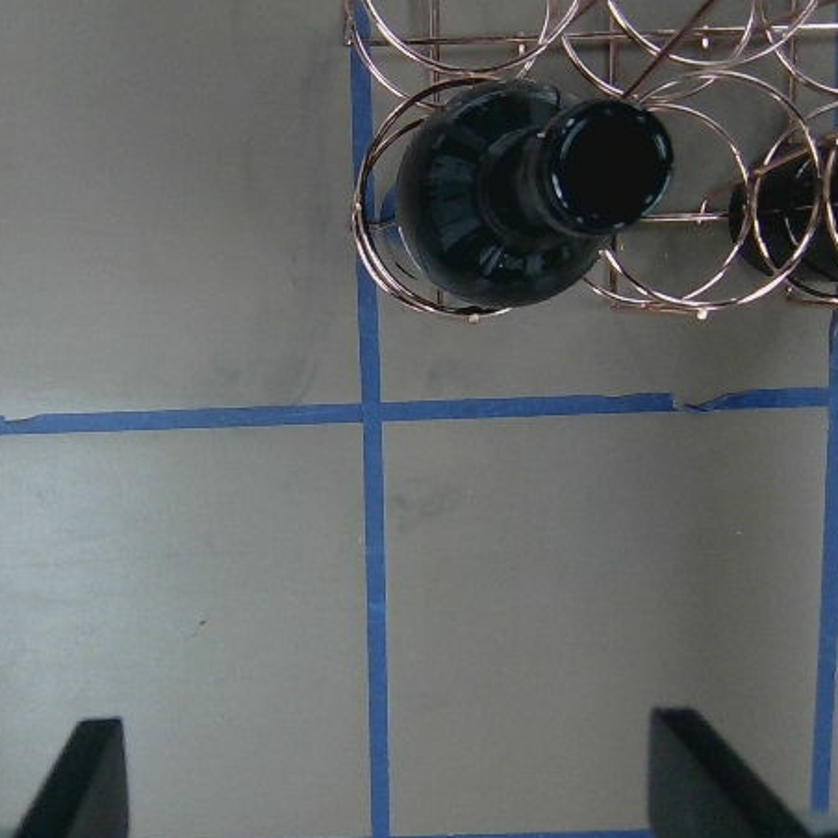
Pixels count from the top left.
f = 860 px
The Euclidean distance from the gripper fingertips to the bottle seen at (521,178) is 0.129 metres.
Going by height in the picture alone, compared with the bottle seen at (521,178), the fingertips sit lower.
